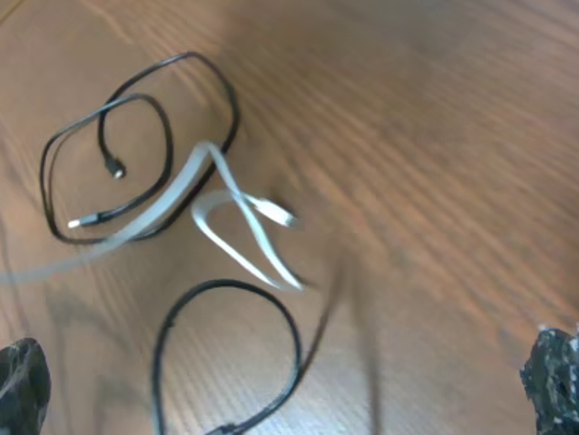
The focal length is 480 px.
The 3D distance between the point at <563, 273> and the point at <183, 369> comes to 25 centimetres.
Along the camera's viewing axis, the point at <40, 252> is 45 centimetres out.
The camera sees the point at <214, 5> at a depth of 50 centimetres.
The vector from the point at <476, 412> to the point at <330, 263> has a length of 12 centimetres.
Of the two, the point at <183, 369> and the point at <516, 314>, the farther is the point at <183, 369>.
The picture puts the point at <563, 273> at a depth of 27 centimetres.
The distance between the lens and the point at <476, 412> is 26 centimetres.
